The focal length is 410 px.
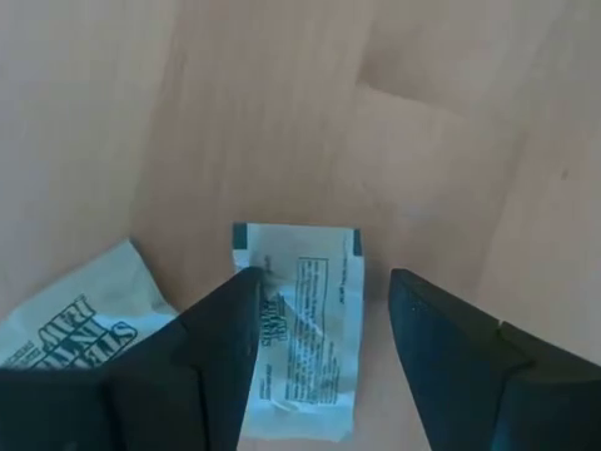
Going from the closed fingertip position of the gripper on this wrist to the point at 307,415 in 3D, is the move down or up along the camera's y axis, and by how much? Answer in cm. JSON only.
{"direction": "down", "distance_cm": 3.5}

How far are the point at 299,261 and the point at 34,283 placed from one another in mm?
71

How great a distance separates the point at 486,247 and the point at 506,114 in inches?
1.39

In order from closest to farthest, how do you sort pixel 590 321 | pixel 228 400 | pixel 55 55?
pixel 228 400, pixel 55 55, pixel 590 321

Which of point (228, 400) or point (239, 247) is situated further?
point (239, 247)

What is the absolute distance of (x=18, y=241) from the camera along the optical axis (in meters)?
0.104

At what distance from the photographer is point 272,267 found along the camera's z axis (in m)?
0.107

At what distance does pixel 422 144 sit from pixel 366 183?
0.018 meters

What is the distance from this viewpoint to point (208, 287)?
0.109 meters

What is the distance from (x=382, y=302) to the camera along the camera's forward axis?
113mm

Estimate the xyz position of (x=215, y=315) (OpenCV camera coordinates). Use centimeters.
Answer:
(-1.5, 1.6, 7.3)

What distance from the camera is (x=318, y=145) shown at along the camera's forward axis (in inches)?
4.15

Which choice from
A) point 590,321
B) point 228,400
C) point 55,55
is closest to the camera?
point 228,400

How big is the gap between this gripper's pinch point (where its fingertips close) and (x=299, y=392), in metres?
0.029

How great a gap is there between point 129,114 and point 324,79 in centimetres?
5.0

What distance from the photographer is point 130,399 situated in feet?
0.114

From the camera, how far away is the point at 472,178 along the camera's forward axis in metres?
0.109

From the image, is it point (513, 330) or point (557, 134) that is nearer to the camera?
point (513, 330)

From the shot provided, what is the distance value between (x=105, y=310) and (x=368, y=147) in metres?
0.081

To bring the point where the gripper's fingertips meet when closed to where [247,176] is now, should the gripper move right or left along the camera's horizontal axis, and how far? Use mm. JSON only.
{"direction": "left", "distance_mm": 21}

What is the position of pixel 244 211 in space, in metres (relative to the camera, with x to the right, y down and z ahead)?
(-0.015, -0.004, 0.107)

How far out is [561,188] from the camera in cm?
11.1

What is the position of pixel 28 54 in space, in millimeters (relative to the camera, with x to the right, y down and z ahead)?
(-67, -42, 97)

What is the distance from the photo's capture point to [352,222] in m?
0.109

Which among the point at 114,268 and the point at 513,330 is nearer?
the point at 513,330

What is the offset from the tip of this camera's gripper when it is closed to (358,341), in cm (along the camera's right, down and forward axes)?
(0.8, 1.3, 0.2)

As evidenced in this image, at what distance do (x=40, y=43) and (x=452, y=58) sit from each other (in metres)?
0.102
